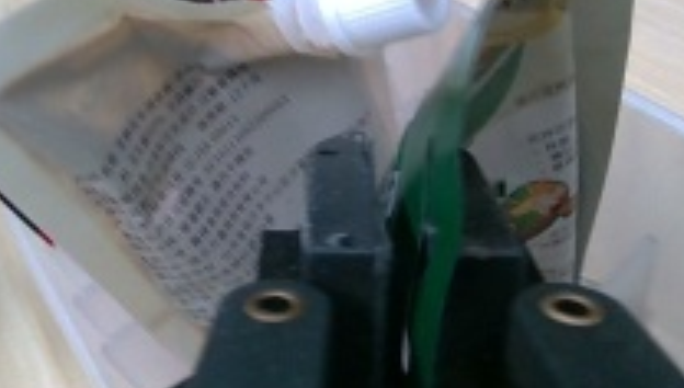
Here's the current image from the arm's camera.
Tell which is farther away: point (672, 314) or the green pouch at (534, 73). point (672, 314)
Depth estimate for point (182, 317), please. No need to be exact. 17 cm
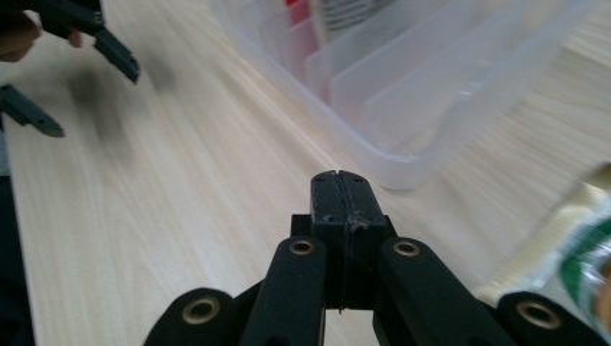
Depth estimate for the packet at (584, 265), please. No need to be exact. 15 cm
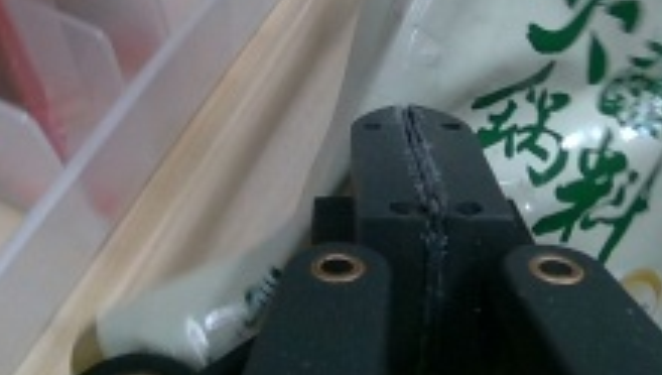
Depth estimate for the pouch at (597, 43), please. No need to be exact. 13 cm
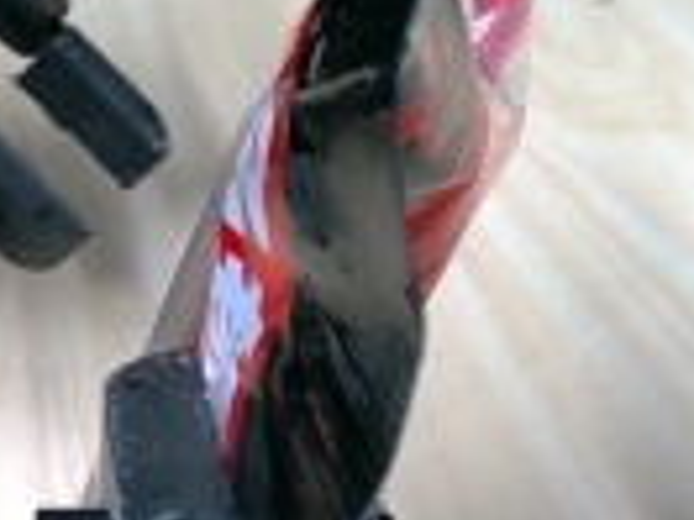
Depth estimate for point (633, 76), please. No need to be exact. 33 cm
